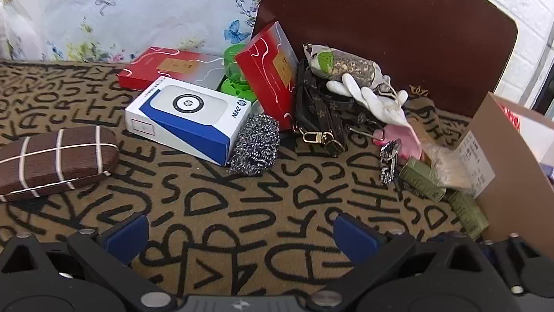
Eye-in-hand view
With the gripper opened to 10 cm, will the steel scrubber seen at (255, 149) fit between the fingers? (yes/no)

Yes.

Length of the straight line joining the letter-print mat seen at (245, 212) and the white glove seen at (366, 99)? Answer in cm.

I get 21.7 cm.

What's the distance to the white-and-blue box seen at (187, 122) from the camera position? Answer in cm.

Roughly 28.0 cm from the viewpoint.

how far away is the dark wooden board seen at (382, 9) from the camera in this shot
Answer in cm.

About 35.8 cm from the camera.

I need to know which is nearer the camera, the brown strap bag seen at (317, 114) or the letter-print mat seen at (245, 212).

The letter-print mat is in front.

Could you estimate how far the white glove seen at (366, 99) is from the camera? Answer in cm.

It's roughly 34.5 cm from the lens.

